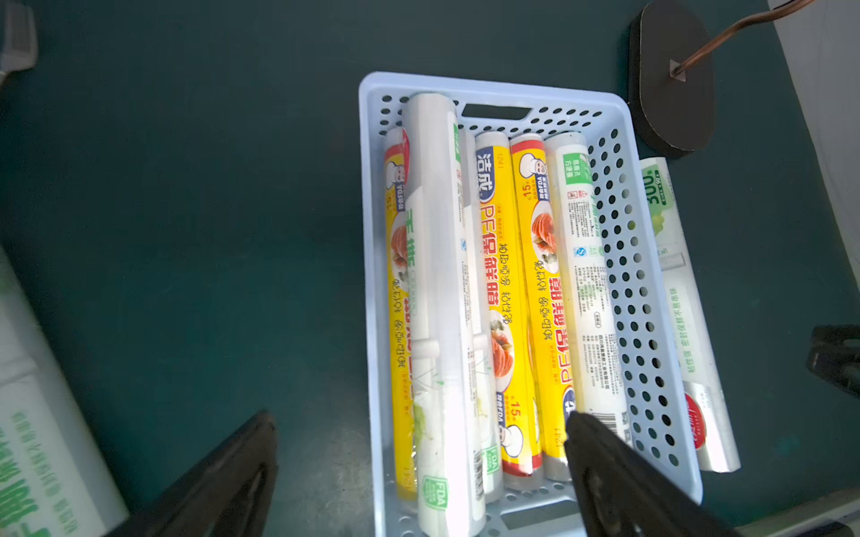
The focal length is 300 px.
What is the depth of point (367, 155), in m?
0.226
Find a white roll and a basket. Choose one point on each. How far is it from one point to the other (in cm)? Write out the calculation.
White roll: at (449, 465), depth ≈ 19.7 cm
Basket: at (551, 110), depth ≈ 28.3 cm
Difference in the image plane ≈ 27.8 cm
Depth difference = 28.3 - 19.7 = 8.6 cm
Straight-line distance = √(difference in the image plane² + depth difference²) = √(27.8² + 8.6²) = 29.1 cm
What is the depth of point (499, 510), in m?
0.233
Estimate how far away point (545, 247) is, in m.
0.287
